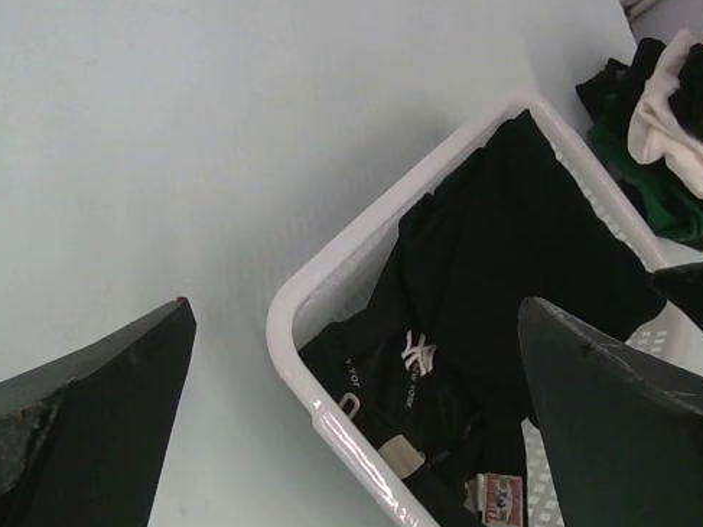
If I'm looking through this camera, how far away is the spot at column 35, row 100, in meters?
0.367 m
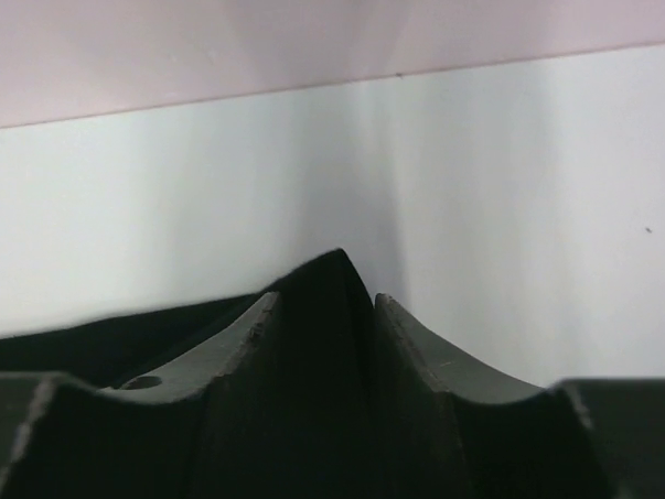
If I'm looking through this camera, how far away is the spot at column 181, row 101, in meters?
0.190 m
